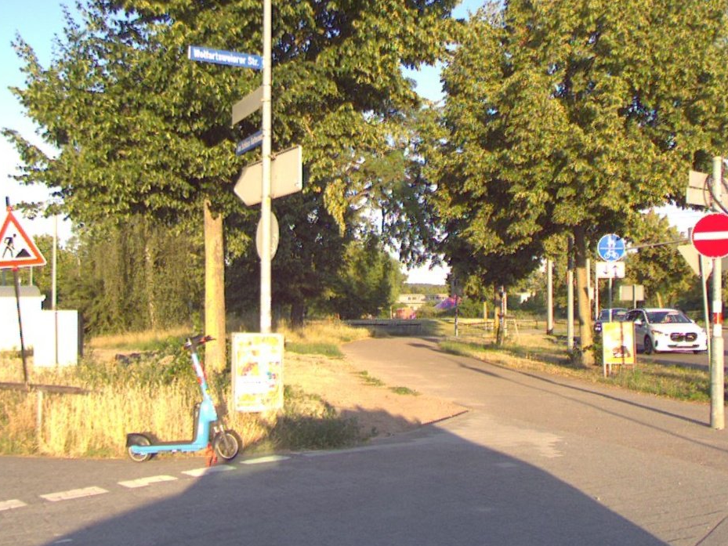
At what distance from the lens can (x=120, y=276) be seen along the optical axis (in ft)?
107

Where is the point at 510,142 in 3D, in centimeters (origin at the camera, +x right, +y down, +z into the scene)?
(340, -295, 1887)

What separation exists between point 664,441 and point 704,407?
354 centimetres

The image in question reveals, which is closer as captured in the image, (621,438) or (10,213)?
(621,438)

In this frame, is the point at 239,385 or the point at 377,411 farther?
the point at 377,411

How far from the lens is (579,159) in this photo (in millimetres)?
16829

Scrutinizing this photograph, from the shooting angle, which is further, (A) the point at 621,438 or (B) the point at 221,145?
(B) the point at 221,145

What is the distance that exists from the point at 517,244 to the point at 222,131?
9.61 m

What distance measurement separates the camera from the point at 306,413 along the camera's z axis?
377 inches

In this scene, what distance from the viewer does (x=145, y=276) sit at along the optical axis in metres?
32.5

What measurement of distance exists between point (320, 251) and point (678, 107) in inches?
561

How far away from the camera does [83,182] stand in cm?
1095

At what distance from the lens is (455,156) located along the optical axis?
1885 cm

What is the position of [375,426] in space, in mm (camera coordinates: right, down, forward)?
(125, 1794, 9429)

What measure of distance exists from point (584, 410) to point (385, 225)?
31156mm

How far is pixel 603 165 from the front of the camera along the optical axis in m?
17.4

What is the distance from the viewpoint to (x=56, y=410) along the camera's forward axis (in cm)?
841

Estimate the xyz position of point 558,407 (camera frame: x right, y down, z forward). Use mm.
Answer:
(2901, 1960, 11994)

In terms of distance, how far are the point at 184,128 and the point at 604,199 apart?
33.1 feet

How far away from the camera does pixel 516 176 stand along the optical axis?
18080 millimetres

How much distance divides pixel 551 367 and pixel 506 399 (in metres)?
6.94

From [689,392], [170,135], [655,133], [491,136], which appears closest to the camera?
[170,135]

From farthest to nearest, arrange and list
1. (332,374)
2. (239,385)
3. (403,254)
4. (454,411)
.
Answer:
(403,254), (332,374), (454,411), (239,385)
